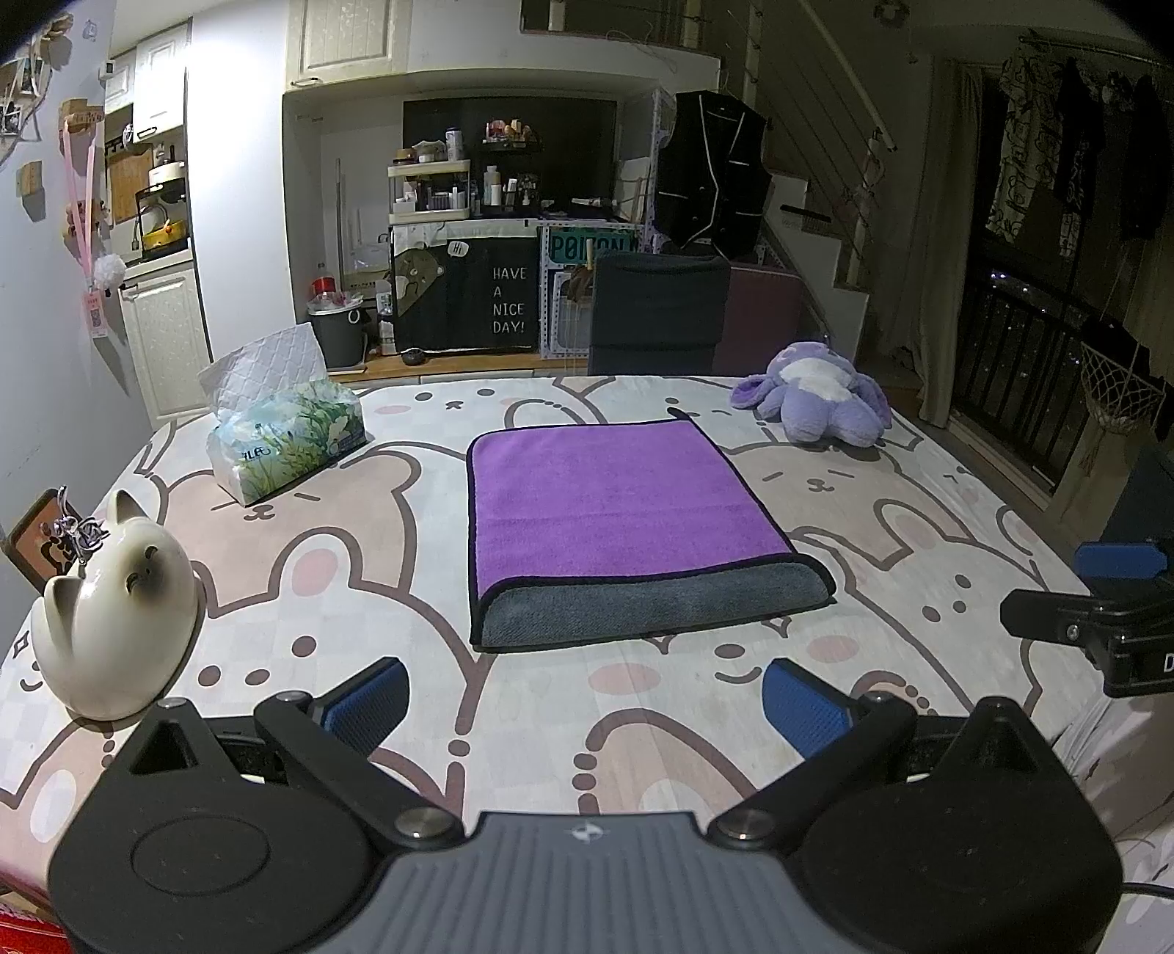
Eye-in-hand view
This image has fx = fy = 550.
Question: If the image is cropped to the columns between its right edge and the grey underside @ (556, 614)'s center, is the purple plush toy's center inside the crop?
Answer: Yes.

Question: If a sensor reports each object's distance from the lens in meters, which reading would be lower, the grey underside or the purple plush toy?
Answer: The grey underside.

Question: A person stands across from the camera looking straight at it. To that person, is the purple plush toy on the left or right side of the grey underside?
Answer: Left.

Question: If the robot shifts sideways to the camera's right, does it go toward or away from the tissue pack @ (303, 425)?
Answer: Away from.

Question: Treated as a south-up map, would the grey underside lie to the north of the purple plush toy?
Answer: Yes.

